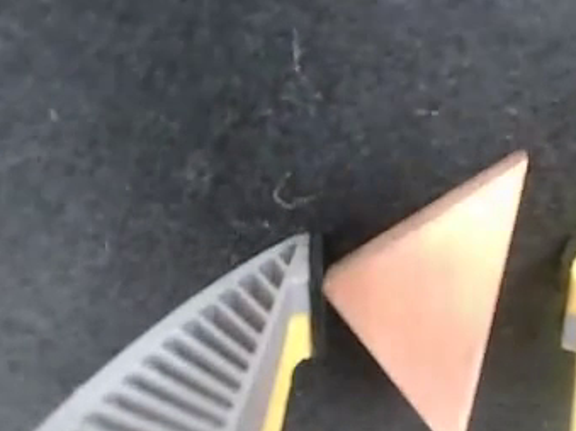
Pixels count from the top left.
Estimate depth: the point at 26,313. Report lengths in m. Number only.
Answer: 0.149
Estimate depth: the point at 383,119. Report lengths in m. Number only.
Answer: 0.116
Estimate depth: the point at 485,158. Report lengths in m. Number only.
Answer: 0.119
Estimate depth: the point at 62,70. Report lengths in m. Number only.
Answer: 0.120
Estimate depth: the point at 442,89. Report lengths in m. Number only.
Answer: 0.112
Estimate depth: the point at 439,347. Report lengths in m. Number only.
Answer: 0.128
